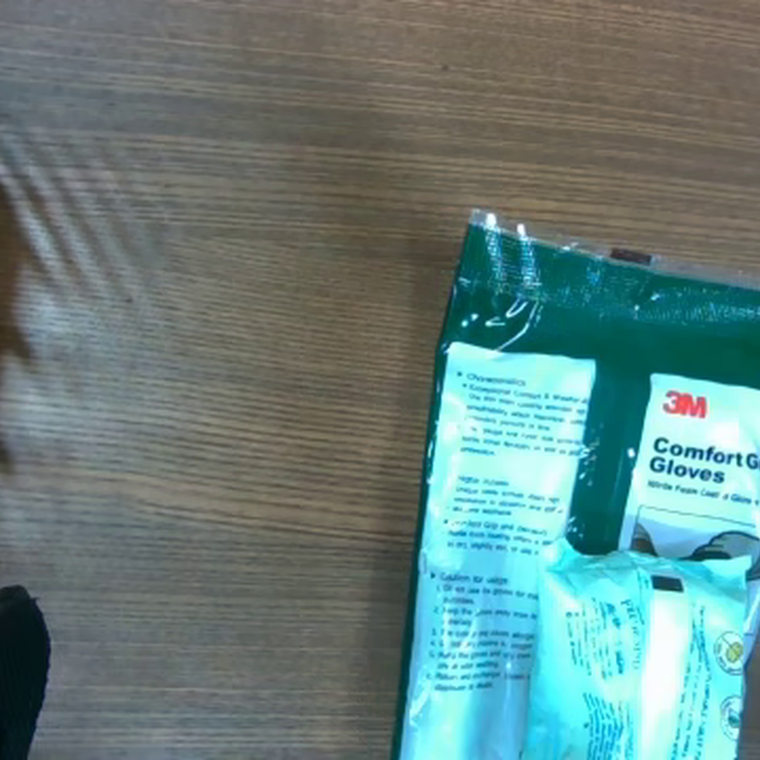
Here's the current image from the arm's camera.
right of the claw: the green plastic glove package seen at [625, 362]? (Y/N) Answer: Y
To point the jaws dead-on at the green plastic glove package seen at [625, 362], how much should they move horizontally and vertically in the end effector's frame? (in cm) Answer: Right 6.5cm, down 2.5cm
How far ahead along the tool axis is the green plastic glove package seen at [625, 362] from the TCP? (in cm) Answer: Around 14.3cm
